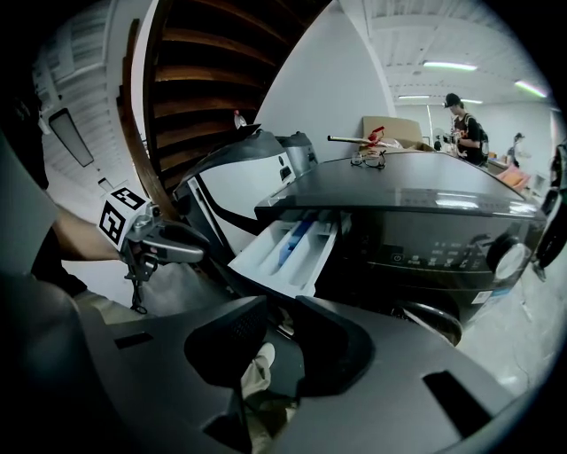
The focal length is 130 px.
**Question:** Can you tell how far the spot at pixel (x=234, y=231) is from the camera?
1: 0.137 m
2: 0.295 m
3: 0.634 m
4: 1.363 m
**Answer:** 3

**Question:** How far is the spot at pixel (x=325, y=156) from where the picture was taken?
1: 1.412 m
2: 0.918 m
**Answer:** 1

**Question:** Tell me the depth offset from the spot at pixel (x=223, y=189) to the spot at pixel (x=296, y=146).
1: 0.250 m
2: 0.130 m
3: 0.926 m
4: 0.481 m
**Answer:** 4

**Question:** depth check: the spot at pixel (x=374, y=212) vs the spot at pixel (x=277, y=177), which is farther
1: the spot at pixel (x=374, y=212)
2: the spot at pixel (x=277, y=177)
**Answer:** 2

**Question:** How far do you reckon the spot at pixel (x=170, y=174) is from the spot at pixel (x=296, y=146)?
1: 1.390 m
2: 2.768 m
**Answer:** 1

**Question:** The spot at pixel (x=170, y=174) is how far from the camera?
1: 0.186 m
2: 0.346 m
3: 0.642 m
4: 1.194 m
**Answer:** 4

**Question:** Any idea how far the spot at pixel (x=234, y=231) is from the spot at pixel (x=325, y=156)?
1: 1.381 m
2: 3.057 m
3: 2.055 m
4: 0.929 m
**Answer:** 1

